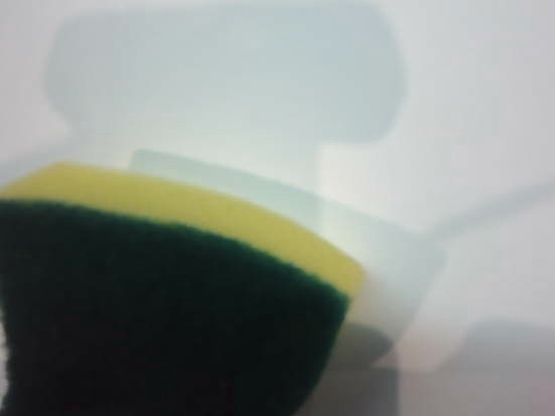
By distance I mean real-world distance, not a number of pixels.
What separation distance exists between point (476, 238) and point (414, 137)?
0.02 meters

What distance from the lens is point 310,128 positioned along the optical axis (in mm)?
99

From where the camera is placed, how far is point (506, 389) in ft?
0.30

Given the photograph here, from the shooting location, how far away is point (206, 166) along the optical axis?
0.11 meters

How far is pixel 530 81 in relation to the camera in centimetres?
8.3

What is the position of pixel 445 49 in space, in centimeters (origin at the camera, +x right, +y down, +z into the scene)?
(3.2, -3.0, 8.7)

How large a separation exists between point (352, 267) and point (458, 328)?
0.03 metres

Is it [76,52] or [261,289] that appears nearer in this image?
[261,289]

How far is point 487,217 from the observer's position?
8.9 centimetres

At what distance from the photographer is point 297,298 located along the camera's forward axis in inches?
3.26

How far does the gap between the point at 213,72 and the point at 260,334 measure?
0.193 ft

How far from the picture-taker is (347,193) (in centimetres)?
9.8

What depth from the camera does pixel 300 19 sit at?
0.315ft

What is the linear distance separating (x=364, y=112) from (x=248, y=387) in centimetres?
5.9

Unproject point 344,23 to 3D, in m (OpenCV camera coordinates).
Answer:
(0.014, -0.037, 0.093)

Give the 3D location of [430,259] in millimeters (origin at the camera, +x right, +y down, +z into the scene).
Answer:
(32, 11, 93)

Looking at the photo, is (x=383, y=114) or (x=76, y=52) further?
(x=76, y=52)

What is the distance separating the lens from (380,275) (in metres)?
0.10

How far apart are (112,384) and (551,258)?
8.9 centimetres

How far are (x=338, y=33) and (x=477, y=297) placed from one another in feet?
0.20
